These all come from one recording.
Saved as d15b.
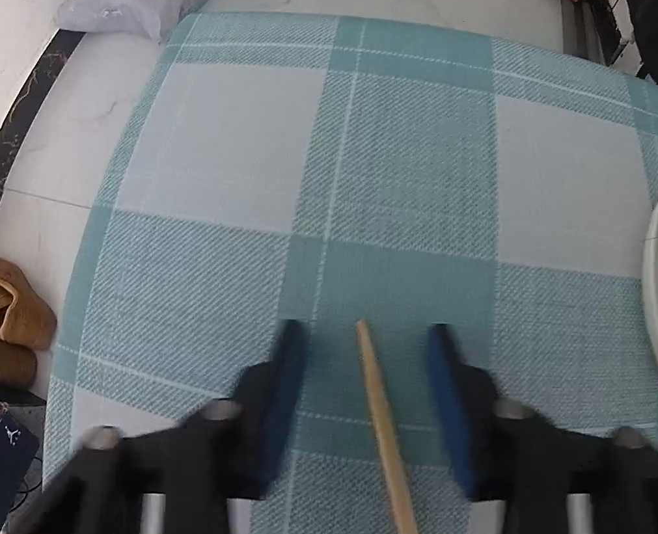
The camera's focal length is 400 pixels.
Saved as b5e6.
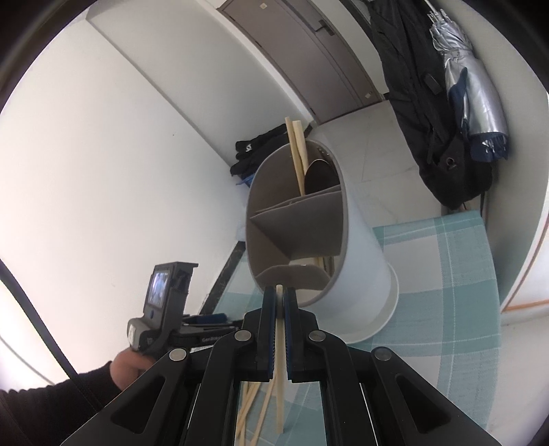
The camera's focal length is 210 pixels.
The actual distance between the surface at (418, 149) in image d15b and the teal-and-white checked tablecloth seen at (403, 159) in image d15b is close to 0.007 m.
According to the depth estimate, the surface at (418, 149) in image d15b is 0.142 m from the camera.
